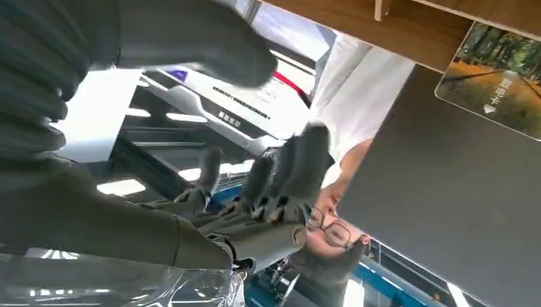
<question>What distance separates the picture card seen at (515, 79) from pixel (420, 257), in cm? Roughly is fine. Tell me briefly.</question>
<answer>They're about 11 centimeters apart.</answer>
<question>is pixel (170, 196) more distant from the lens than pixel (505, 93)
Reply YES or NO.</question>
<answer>YES.</answer>
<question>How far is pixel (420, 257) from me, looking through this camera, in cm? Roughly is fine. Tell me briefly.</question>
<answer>That's 19 centimeters.</answer>
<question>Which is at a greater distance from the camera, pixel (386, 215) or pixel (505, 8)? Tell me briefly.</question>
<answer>I'd go with pixel (386, 215).</answer>
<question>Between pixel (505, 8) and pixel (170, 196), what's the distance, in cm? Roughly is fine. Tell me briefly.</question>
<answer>They're about 396 centimeters apart.</answer>
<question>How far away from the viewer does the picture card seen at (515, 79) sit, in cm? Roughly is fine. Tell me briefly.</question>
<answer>The camera is 13 centimeters from the picture card seen at (515, 79).</answer>
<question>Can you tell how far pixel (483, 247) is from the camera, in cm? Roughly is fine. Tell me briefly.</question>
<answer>Roughly 18 centimeters.</answer>
